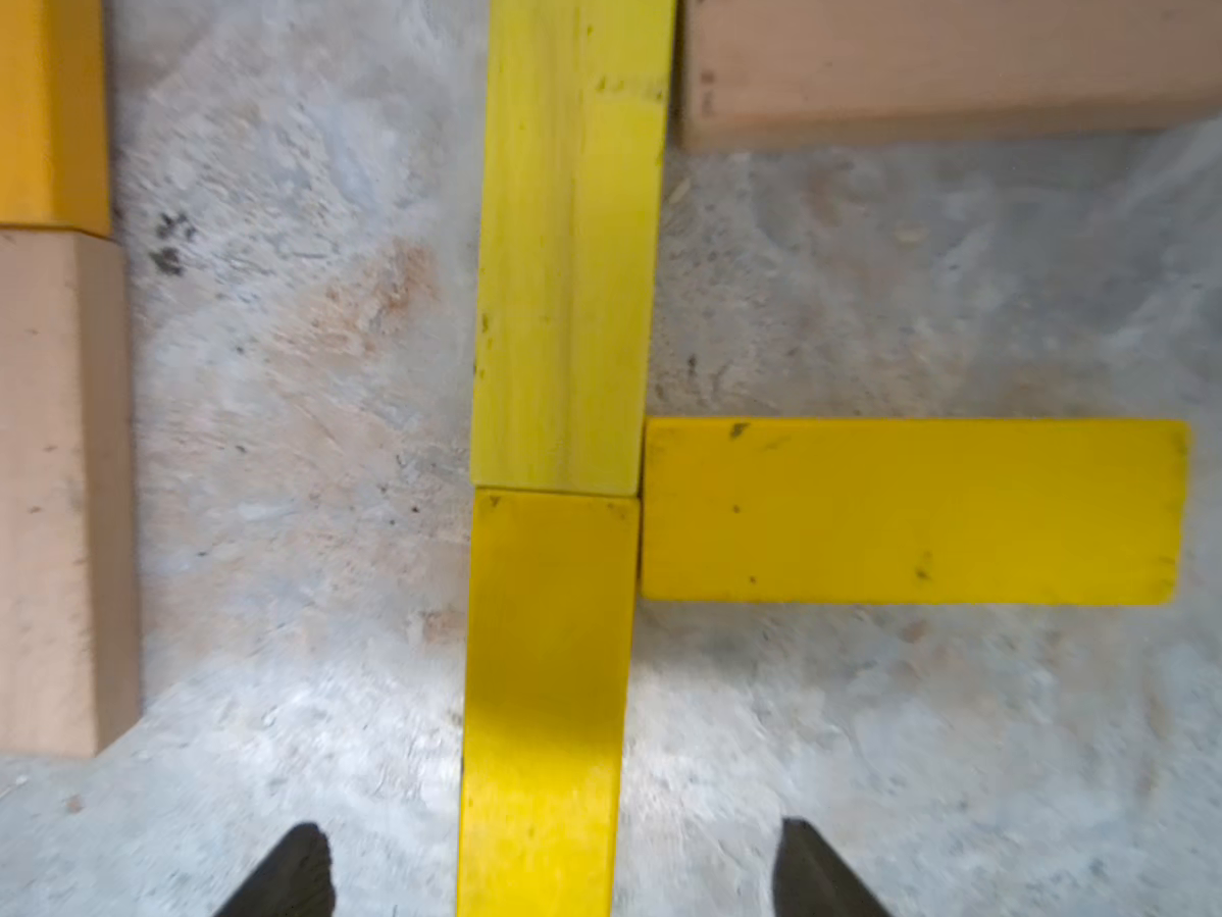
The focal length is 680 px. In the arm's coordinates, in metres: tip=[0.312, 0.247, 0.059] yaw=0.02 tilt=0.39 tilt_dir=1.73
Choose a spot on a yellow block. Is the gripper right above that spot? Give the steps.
Yellow block: at (541, 745)
Spot straight below the gripper: (555, 741)
Error right in the picture ≈ -0.002 m
Error up in the picture ≈ -0.001 m
Picture right, in the arm's axes = (cos(yaw), sin(yaw)) = (cos(0.02), sin(0.02)) = (1.000, 0.020)
Picture up, in the arm's axes = (-sin(yaw), cos(yaw)) = (-0.020, 1.000)
Move = error right × picture right + error up × picture up = -0.002 × (1.000, 0.020) + (-0.001) × (-0.020, 1.000) = (-0.002, -0.001) m
New position = tip + move = (0.312, 0.247) + (-0.002, -0.001) = (0.310, 0.246) m
Distance to move = √((-0.002)² + (-0.001)²) = 0.002 m
Lined up (within 0.02 m)? 0.002 < 0.02, so yes
